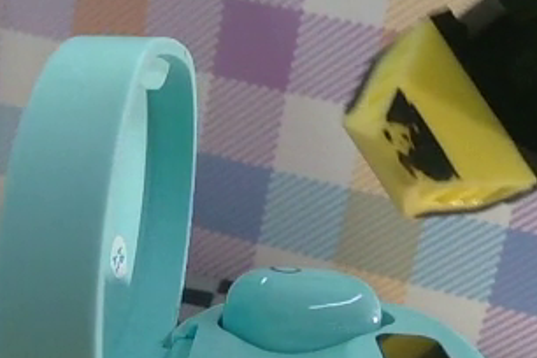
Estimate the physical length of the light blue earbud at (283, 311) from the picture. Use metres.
Roughly 0.02 metres
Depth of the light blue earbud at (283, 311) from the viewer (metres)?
Roughly 0.08 metres
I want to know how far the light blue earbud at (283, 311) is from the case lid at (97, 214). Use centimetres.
Roughly 4 centimetres
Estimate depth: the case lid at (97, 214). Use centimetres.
Roughly 5 centimetres
